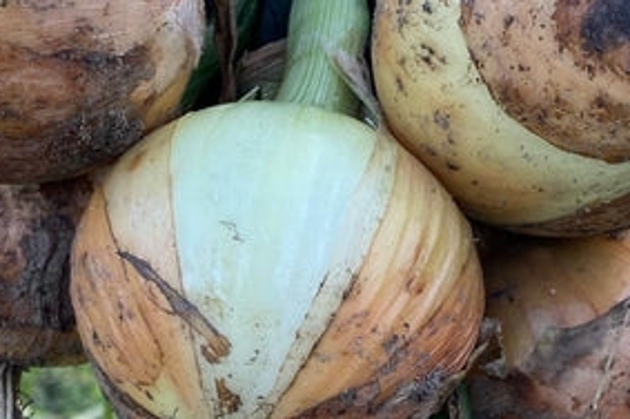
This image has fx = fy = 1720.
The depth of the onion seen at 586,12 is 37.6 cm.
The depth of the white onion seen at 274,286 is 38.6 cm.
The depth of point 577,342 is 44.9 cm.
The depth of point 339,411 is 39.5 cm.
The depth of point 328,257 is 38.8 cm.
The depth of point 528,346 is 45.0 cm.
